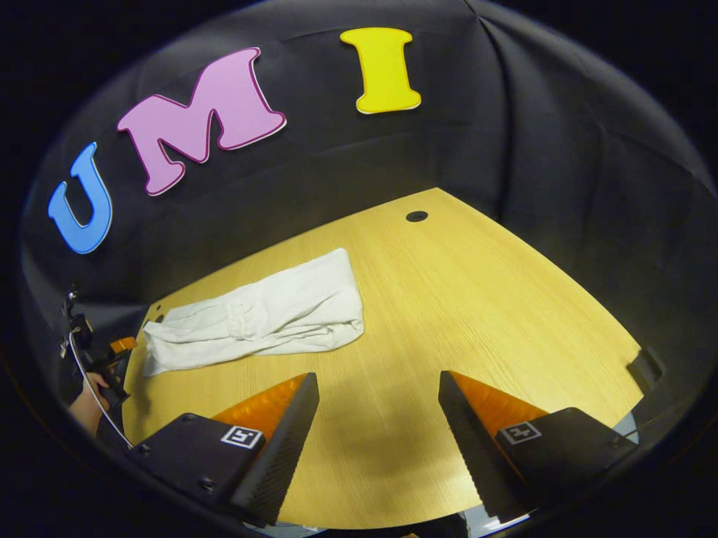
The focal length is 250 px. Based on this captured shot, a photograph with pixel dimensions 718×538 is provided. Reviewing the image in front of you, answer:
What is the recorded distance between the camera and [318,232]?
0.67 metres

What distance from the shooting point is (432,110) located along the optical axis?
46.2 centimetres

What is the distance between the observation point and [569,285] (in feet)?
0.93

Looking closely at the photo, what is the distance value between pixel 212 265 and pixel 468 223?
72.4cm

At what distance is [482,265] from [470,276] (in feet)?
0.13

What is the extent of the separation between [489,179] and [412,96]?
378mm

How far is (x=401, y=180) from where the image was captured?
2.065 ft

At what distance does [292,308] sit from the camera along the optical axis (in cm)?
41.2

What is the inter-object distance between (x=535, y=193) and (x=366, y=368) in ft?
2.24

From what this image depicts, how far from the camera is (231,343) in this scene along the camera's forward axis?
15.58 inches

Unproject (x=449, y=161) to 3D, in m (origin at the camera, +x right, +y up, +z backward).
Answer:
(0.261, 0.361, -0.601)

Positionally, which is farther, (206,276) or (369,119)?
(206,276)

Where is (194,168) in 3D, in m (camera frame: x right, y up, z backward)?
(-0.377, 0.260, -0.403)

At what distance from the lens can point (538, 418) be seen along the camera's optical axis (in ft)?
0.19

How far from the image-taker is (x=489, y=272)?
37.4 centimetres

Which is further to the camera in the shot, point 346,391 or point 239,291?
point 239,291

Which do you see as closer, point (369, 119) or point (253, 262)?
point (369, 119)

